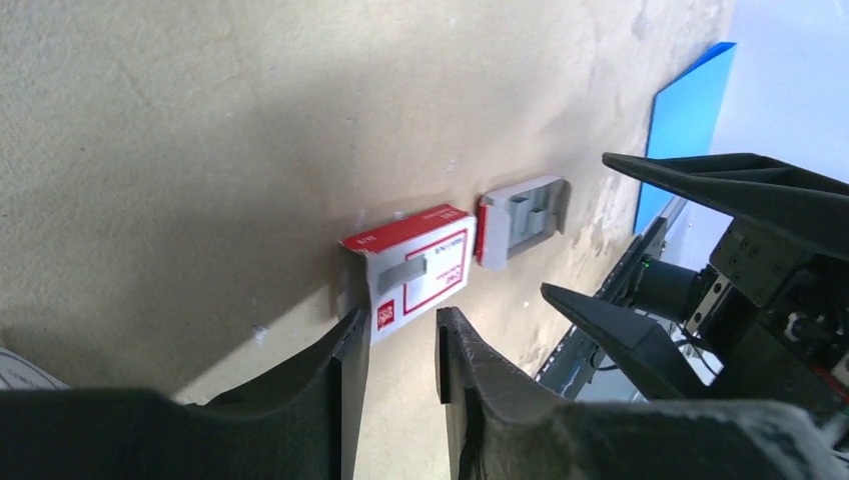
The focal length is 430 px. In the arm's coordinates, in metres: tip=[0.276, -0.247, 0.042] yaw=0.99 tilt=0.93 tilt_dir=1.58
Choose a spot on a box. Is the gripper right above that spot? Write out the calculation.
Box: pixel (407, 257)
Spot straight below the gripper: (365, 295)
Offset right in the image ≈ 0.016 m
Offset up in the image ≈ 0.013 m
Image right, in the arm's axes = (cos(yaw), sin(yaw)) = (cos(0.99), sin(0.99)) = (0.549, 0.836)
Image up, in the arm's axes = (-sin(yaw), cos(yaw)) = (-0.836, 0.549)
Move = offset right × image right + offset up × image up = 0.016 × (0.549, 0.836) + 0.013 × (-0.836, 0.549) = (-0.002, 0.021) m
Goal = tip + move = (0.276, -0.247) + (-0.002, 0.021) = (0.274, -0.226) m
Distance to move = √((-0.002)² + 0.021²) = 0.021 m
Lined up (within 0.02 m)? 0.021 ≥ 0.02, so no
